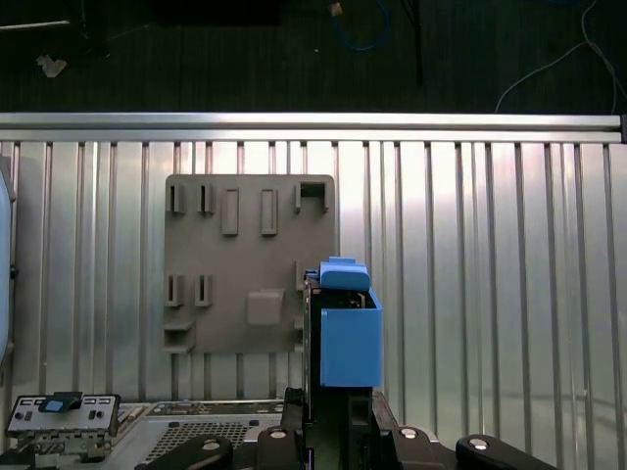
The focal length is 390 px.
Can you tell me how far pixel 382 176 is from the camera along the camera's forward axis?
49.1 centimetres

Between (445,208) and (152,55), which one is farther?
(152,55)

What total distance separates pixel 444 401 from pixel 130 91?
131.3cm

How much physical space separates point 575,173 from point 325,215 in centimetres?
33.4

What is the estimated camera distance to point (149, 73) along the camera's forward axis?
1284 millimetres

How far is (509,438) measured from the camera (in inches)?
18.87

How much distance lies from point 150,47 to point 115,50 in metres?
0.118

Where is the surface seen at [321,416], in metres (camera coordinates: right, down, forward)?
(0.003, 0.058, 0.126)

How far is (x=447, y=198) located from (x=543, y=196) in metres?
0.127

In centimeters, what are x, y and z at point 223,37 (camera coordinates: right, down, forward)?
(-30.4, -68.2, 129.6)

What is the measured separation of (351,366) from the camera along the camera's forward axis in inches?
4.73

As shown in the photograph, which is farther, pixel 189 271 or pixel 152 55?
pixel 152 55

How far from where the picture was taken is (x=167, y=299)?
0.442 m

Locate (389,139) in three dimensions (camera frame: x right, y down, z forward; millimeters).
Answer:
(96, -127, 491)

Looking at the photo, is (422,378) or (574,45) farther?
(574,45)

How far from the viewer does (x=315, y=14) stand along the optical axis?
1.310 m

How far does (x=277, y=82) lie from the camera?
1.296 meters

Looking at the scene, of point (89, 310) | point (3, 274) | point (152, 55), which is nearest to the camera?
point (3, 274)

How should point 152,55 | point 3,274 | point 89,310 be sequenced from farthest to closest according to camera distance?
point 152,55
point 89,310
point 3,274

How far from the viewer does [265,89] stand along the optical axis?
1.294 m

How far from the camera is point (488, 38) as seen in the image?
1.342 m

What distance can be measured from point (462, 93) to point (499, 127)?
0.941 m

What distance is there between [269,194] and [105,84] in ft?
3.723
